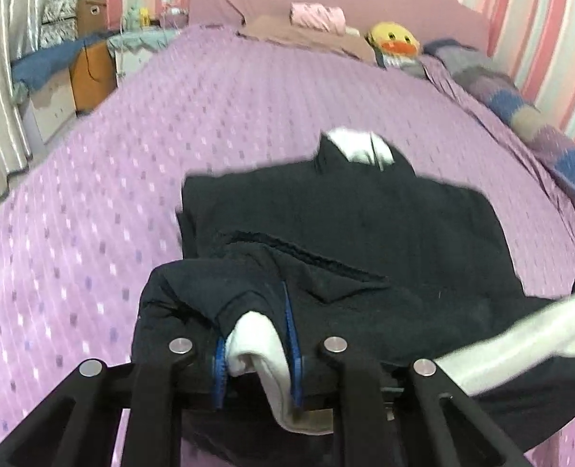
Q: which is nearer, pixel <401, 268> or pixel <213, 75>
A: pixel <401, 268>
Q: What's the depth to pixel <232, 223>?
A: approximately 30.5 cm
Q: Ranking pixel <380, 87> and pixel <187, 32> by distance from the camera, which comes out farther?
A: pixel <187, 32>
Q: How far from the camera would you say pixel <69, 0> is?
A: approximately 89.0 cm
